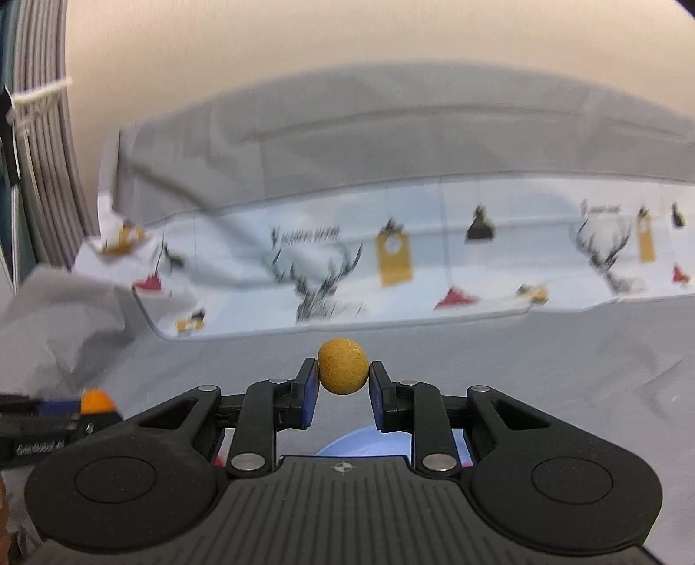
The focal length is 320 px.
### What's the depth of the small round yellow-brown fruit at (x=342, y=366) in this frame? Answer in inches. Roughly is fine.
5in

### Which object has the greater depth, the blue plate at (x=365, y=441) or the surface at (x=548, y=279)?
the surface at (x=548, y=279)

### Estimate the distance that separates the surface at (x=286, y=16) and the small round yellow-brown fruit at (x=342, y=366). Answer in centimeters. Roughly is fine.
77cm

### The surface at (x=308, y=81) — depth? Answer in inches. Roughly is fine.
20in

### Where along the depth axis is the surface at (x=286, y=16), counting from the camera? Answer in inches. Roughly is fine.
21in

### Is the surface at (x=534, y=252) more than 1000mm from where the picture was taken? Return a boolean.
false

